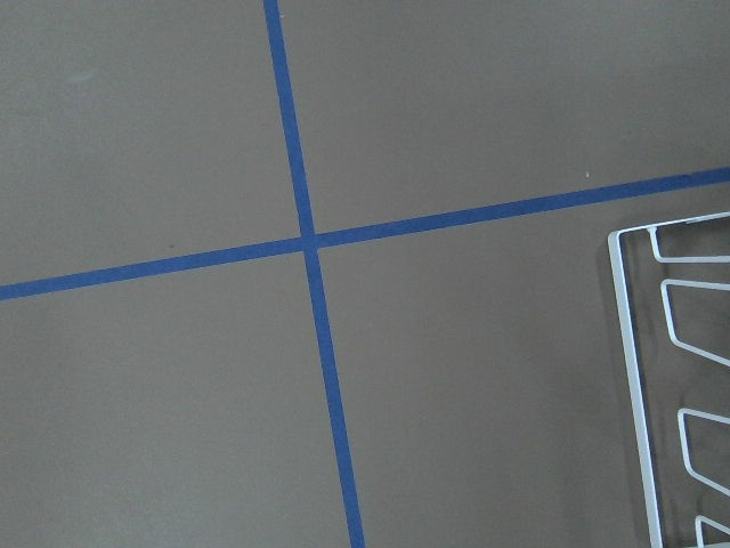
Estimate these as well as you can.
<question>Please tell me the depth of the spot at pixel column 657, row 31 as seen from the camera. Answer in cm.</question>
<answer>I'd estimate 36.9 centimetres.</answer>
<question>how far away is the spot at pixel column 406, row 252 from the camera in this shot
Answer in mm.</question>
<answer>Maybe 376 millimetres.</answer>
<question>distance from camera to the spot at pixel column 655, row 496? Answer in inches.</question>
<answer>The depth is 14.4 inches.</answer>
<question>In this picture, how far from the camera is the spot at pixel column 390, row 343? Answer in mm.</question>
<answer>Depth: 376 millimetres.</answer>
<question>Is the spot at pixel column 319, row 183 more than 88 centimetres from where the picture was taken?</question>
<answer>No.</answer>
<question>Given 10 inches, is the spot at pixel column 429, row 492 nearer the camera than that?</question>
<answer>No.</answer>
